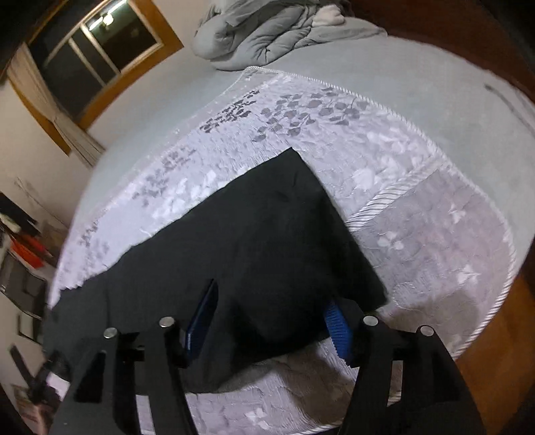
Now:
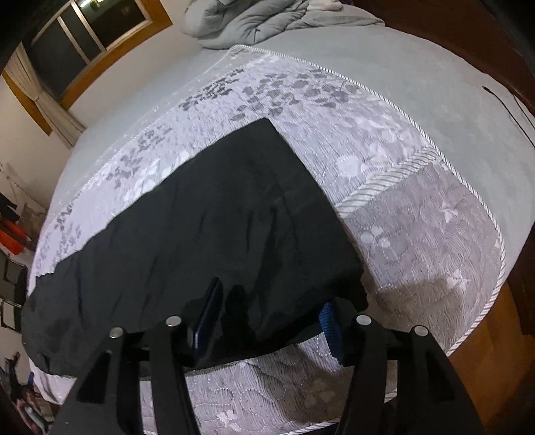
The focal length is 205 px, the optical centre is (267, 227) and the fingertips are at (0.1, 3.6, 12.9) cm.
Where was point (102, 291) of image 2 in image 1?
[133, 301]
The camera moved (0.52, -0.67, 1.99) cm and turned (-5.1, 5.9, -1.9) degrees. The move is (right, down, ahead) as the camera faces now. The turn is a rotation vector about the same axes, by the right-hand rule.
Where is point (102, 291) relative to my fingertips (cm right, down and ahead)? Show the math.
In image 1: (133, 301)
Lens distortion: too large to triangulate
Depth ≈ 19.1 cm
Right of the camera ≈ -21.3 cm
Down from the camera ≈ 8.3 cm
From the fingertips = (right, down, depth) - fingertips = (-21.3, 8.3, 19.1) - (0.1, 3.6, 12.9) = (-21.4, 4.7, 6.2) cm
Would the fingertips close on that exact spot? no
